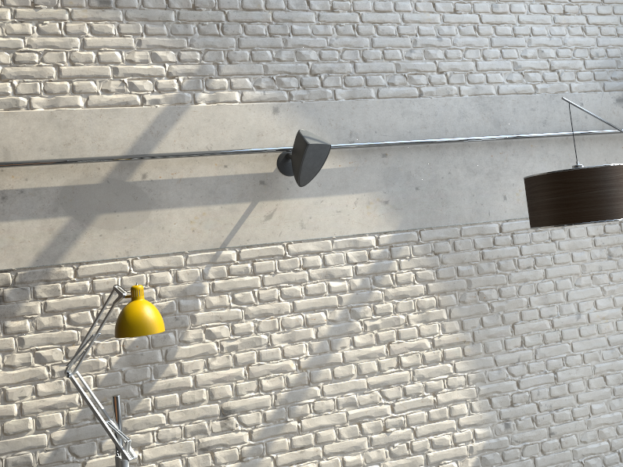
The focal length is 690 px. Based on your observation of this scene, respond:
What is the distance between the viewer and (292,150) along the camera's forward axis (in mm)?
3691

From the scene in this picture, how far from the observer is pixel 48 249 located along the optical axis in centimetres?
348

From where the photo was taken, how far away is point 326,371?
12.7 feet

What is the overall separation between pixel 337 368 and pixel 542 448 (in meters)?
1.38

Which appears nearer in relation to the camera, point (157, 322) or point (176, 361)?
point (157, 322)

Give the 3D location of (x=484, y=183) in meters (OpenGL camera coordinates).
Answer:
(1.06, 0.31, -4.20)

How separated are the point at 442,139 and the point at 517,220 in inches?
28.1

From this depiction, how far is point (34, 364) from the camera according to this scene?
3.45 meters

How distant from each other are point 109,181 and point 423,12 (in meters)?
2.12

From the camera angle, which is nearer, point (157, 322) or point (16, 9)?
point (157, 322)

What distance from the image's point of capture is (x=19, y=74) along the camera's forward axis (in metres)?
3.46

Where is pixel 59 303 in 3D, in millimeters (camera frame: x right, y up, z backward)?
(-1234, -339, -3481)

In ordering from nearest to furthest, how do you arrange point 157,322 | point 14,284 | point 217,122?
1. point 157,322
2. point 14,284
3. point 217,122

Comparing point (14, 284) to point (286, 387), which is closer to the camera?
point (14, 284)

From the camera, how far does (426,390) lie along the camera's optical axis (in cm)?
402

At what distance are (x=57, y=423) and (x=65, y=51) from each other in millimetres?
1843

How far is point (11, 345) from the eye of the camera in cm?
341

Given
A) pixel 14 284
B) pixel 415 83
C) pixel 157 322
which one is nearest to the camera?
pixel 157 322

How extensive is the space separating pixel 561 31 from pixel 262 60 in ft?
6.71

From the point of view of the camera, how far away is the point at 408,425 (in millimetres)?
3987

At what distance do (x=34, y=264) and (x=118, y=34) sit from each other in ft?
4.12

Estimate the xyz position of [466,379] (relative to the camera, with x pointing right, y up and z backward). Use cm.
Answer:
(90, -85, -411)

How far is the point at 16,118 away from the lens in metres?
3.45
